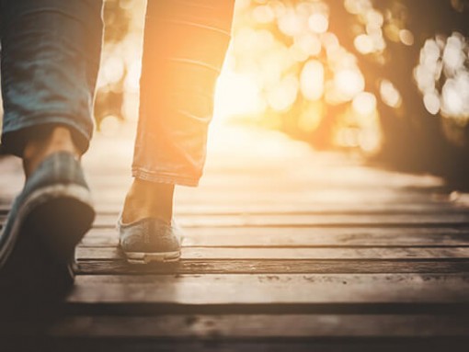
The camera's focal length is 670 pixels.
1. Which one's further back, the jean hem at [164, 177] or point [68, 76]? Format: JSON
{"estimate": "jean hem at [164, 177]"}
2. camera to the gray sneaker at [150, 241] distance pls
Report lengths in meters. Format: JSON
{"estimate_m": 0.932}
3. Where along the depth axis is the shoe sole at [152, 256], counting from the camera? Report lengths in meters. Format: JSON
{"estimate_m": 0.926}
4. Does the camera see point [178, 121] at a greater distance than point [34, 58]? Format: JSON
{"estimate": true}
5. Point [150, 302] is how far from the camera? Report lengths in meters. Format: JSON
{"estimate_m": 0.787}
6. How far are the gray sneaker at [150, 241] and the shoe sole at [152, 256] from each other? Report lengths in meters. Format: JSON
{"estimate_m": 0.022}
